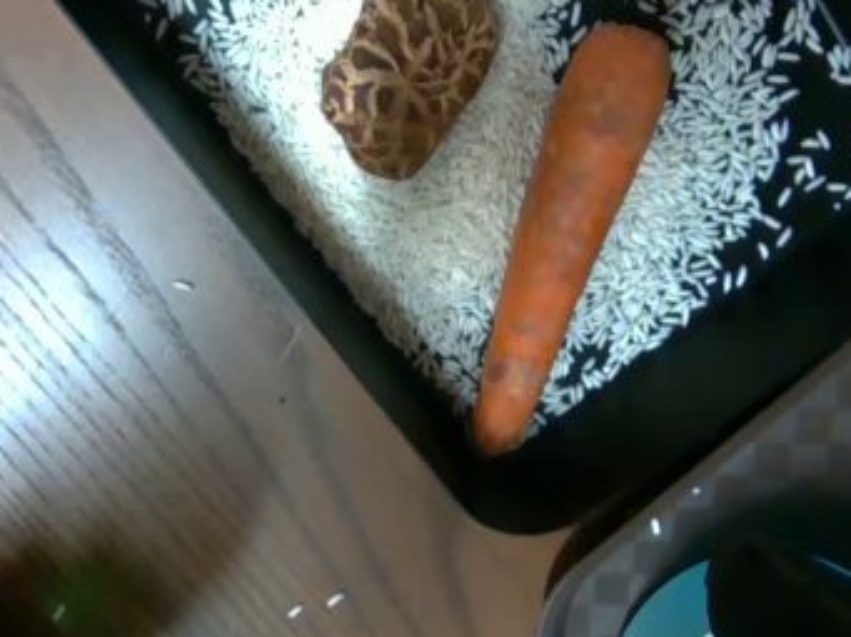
If the carrot gets towed away from the middle of the image, which side goes first, left or right?
Answer:
Right.
To centre the carrot in the shot, which way should the camera pan, right or left?
Answer:
Right.
